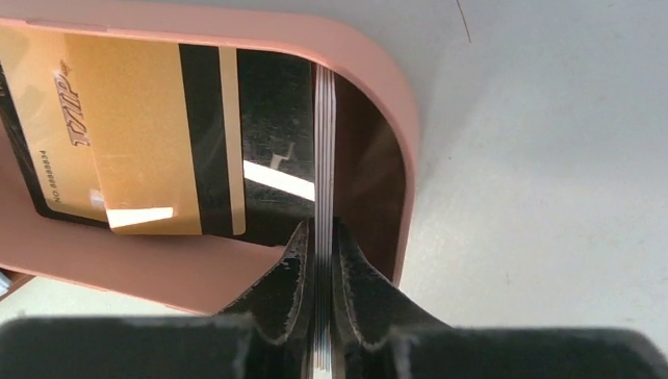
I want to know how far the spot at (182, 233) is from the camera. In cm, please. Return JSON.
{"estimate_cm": 18.1}
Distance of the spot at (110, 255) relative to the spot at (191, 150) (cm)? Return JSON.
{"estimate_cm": 6.1}
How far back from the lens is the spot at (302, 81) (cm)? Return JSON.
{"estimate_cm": 14.1}
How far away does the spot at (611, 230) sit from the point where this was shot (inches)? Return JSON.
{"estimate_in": 6.2}
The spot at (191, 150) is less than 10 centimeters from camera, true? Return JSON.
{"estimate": false}
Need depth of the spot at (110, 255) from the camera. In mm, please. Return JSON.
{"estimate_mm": 180}
